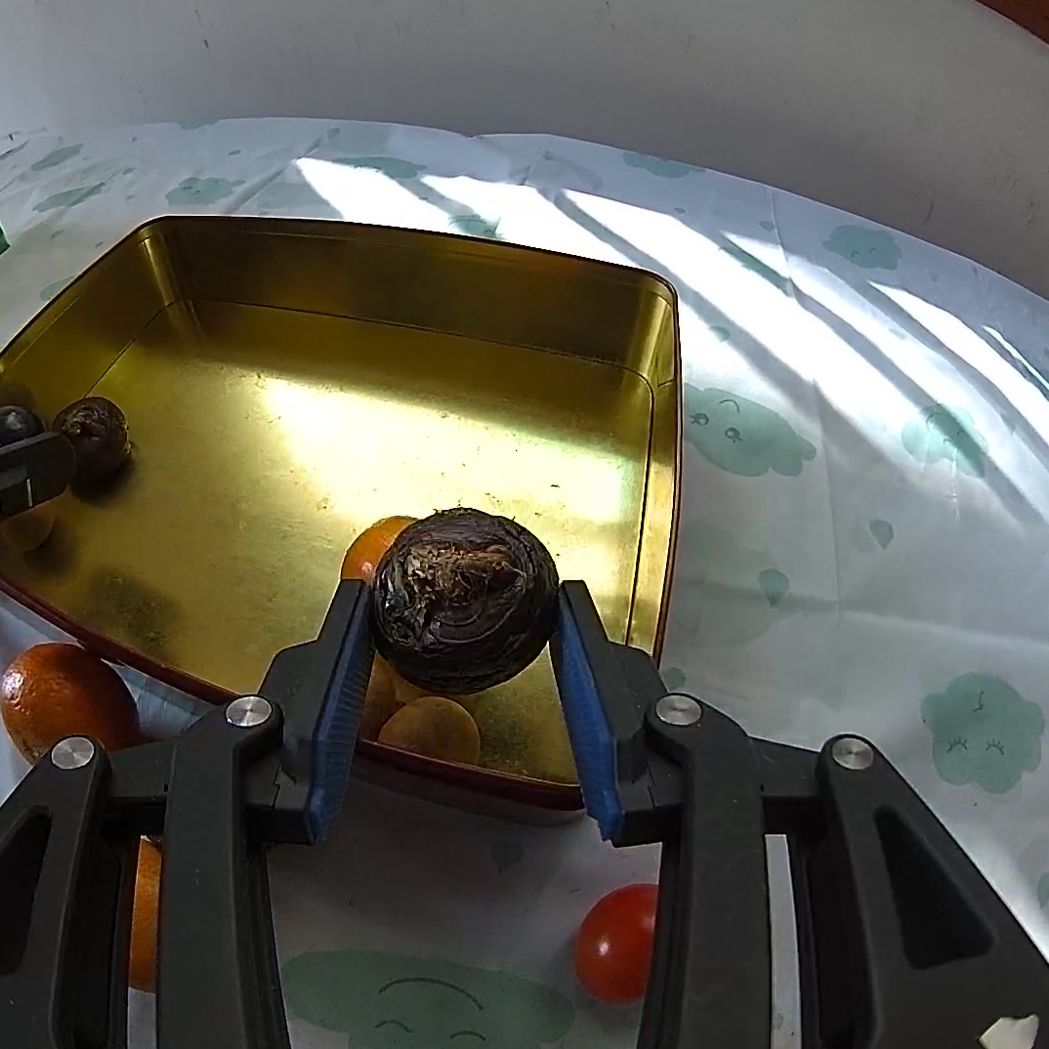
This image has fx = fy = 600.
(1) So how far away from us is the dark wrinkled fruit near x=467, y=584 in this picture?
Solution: Somewhere near 107 mm.
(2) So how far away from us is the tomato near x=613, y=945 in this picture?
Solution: Somewhere near 91 mm.
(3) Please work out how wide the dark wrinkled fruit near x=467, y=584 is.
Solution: My estimate is 35 mm.
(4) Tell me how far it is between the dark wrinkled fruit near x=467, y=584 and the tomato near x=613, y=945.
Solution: Approximately 88 mm.
